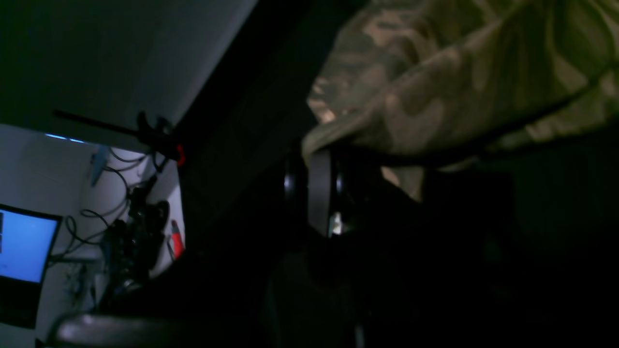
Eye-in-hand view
1. More than 40 cm between the camera and the blue screen at 22,248? True or false?
True
2. How far apart, point to point, are the blue screen at 22,248 and the spot at 523,206? Roughly is fine. Use a full sentence.
In the real scene, the blue screen at 22,248 and the spot at 523,206 are separated by 105 cm, point to point.
3. closer one? the spot at 549,166 / the spot at 235,118
Use a full sentence.
Of the spot at 235,118 and the spot at 549,166, the one nearer the lens is the spot at 549,166.
4. distance from camera to the spot at 574,147? Roughly is fine. Use a full sentence.
Measured from the camera, the spot at 574,147 is 15 cm away.
5. Quick one: the spot at 523,206 or the spot at 226,146, which is farther out from the camera? Use a full sentence.
Of the spot at 226,146 and the spot at 523,206, the camera is farther from the spot at 226,146.
